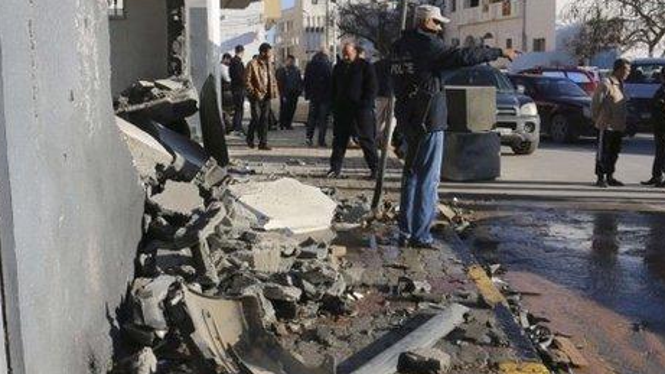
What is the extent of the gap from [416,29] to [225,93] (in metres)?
14.4

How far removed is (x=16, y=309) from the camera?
296cm

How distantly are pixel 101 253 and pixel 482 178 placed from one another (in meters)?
9.33

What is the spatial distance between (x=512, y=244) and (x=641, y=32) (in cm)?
4411

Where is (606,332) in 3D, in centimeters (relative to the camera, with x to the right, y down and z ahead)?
(180, 96, 592)

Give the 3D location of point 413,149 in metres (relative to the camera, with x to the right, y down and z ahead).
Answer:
(0.68, -0.31, 7.55)

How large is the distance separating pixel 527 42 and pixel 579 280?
52.1m

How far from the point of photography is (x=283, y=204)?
7918 millimetres

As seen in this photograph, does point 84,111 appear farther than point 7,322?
Yes

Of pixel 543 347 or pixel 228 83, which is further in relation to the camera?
pixel 228 83

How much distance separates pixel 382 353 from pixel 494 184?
8621mm

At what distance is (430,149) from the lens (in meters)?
7.47

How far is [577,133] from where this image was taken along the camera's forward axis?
821 inches

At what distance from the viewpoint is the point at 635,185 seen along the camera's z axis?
13.3m

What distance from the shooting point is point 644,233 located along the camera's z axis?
9.56 metres

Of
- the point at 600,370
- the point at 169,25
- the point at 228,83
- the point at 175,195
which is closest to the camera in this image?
the point at 600,370

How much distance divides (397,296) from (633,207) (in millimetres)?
6186

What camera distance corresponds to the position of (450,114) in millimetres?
11686

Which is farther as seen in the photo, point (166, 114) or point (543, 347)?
point (166, 114)

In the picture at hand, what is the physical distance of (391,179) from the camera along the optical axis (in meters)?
12.7

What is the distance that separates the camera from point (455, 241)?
827cm

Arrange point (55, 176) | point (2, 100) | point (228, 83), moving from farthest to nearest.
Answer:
point (228, 83) > point (55, 176) > point (2, 100)

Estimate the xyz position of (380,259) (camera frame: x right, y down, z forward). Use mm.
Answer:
(384, 582, 7259)
